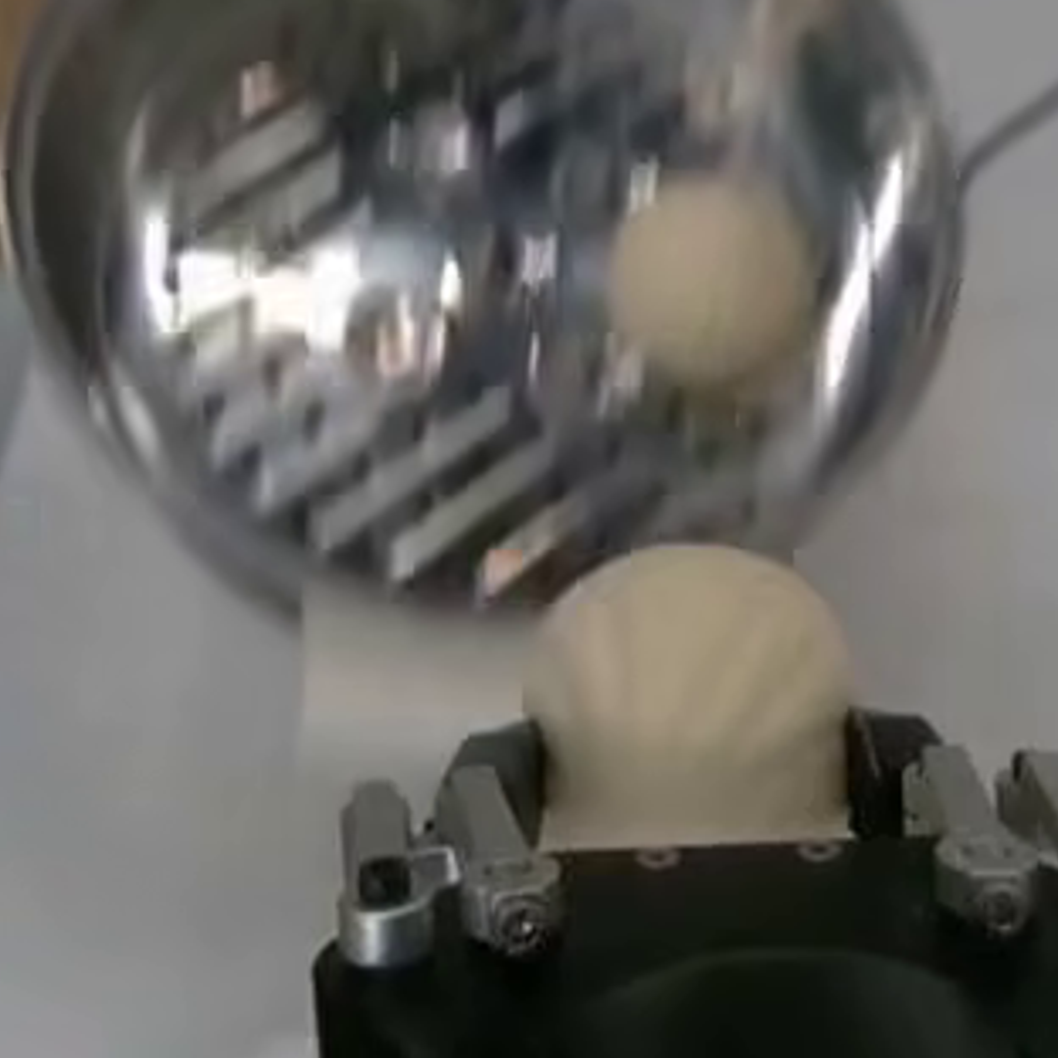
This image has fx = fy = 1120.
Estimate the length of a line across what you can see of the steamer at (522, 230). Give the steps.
True size ≈ 29.2 cm
Edge pixels: (5, 230), (961, 230)
Size in pixels = 961 - 5 = 956 px
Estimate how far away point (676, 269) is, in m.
0.378
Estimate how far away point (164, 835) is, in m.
0.478
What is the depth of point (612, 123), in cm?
43.0
